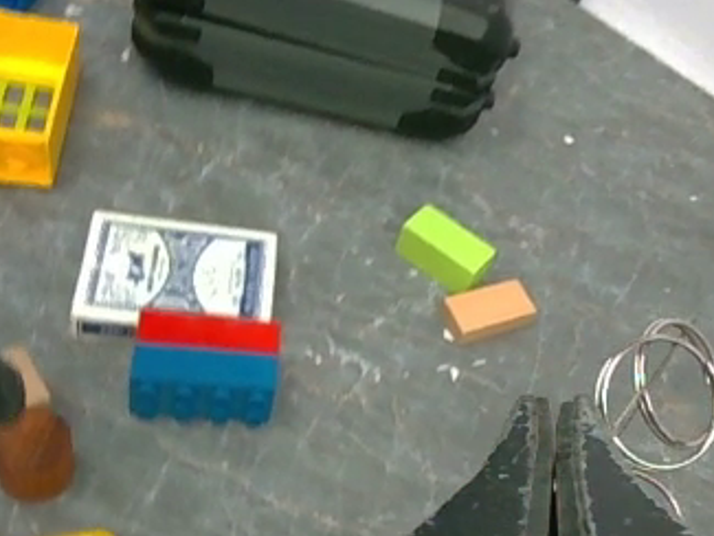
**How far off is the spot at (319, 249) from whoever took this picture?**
The depth is 552 millimetres.

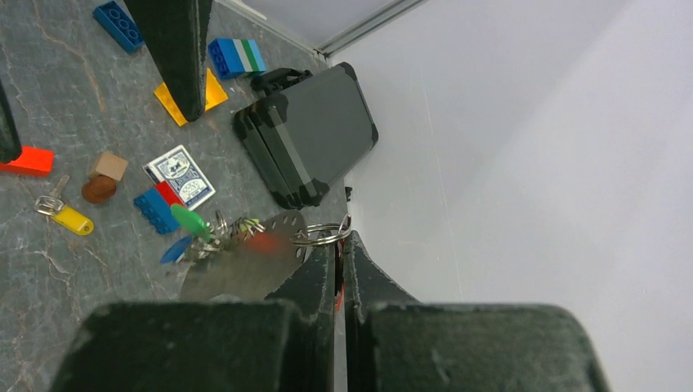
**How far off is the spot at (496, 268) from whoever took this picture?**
The depth is 694 millimetres.

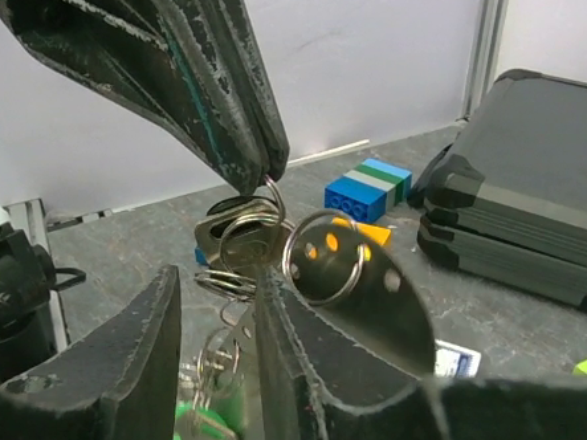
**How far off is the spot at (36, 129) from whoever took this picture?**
The depth is 699 millimetres.

